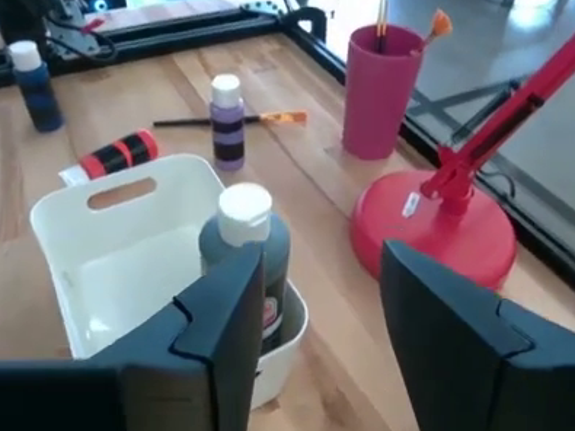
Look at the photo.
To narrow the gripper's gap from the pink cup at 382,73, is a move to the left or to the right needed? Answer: Right.
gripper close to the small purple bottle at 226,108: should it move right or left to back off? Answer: Right.
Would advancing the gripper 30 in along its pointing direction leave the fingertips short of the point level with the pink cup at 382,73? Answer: Nope.
